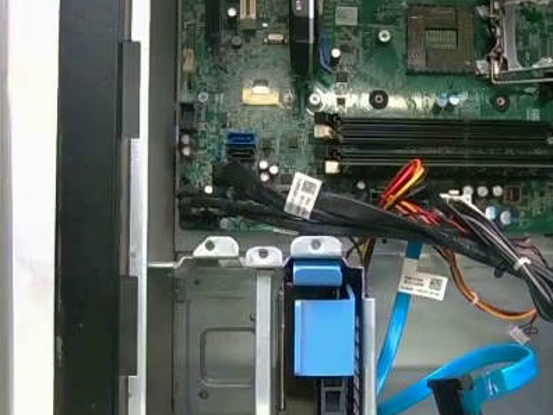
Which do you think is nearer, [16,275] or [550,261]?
[550,261]

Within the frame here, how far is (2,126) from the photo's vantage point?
14.26 inches

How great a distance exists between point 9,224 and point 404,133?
0.819 feet

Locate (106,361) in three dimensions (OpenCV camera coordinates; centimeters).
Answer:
(-5.2, 4.8, 17.2)

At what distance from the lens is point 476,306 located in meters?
0.33

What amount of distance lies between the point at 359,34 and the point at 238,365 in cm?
21.6

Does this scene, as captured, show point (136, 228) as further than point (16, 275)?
No

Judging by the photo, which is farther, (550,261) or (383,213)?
(550,261)

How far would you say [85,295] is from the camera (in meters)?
0.17

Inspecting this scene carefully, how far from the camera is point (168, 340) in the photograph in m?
0.33

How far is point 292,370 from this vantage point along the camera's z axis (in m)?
0.19

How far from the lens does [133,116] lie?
0.606 ft

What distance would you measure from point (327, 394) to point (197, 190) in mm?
149

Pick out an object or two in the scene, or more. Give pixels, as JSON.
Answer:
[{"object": "light-blue cable", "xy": [465, 375]}]

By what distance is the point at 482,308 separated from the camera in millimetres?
319

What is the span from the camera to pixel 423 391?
0.23m

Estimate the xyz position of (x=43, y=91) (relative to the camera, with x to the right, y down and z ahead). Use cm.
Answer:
(-14.5, -7.2, 36.4)

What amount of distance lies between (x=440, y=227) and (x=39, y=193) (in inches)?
9.64
